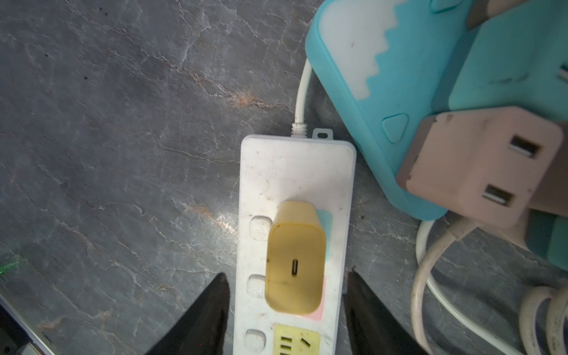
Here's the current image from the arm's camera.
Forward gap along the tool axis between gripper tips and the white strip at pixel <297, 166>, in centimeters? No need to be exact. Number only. 6
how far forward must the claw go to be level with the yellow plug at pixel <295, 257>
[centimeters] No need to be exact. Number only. 1
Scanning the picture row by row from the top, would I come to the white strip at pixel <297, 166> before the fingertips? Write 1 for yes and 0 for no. 1
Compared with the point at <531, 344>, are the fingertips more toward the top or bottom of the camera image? top
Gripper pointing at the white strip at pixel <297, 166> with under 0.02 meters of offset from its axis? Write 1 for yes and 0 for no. 0
